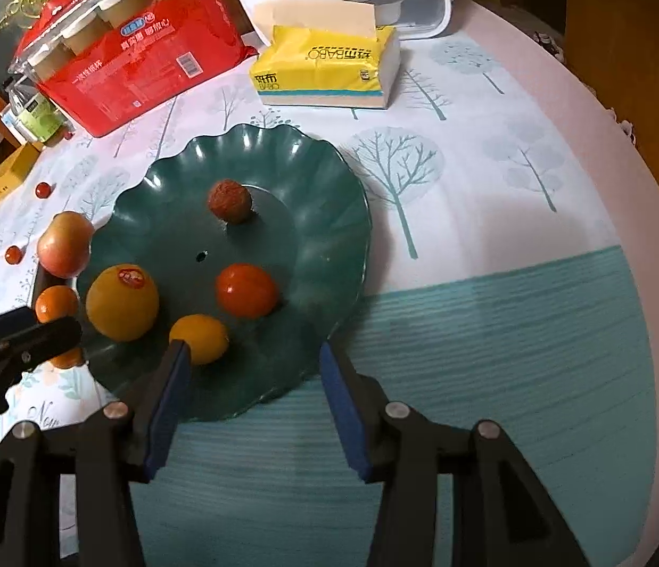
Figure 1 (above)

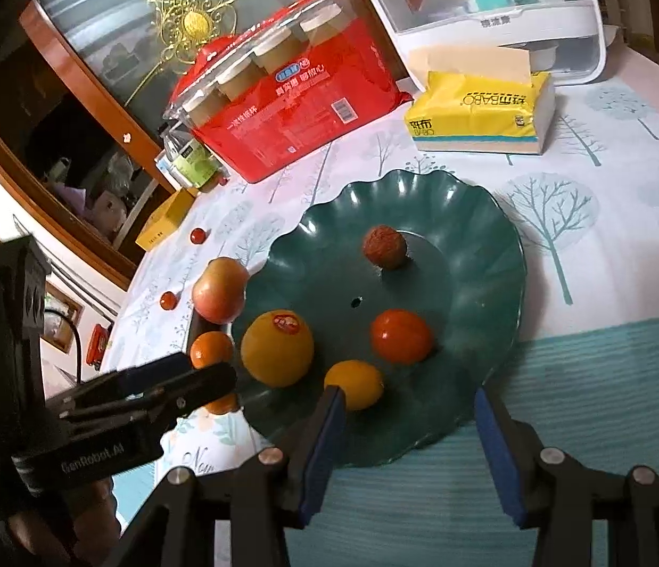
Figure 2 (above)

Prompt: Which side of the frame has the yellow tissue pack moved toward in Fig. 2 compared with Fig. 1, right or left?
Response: right

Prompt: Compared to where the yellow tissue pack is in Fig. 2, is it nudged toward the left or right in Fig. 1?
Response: left

